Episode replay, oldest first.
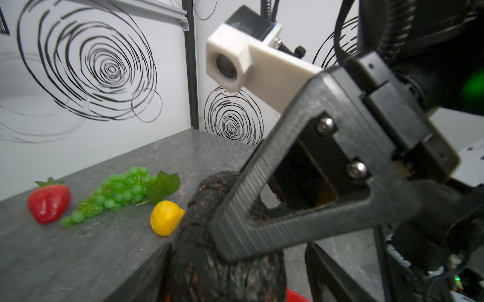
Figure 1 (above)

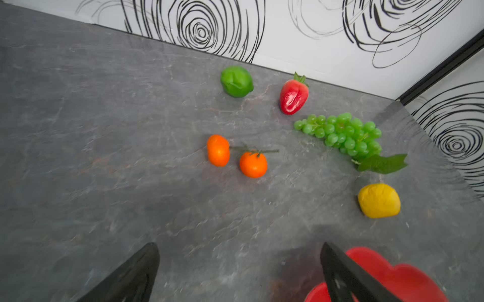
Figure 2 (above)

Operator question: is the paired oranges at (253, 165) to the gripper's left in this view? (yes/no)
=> no
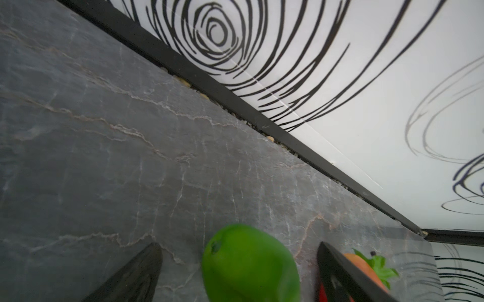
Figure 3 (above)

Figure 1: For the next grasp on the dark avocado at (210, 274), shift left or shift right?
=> left
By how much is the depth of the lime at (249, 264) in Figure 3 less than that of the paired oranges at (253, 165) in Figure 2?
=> 15.7cm
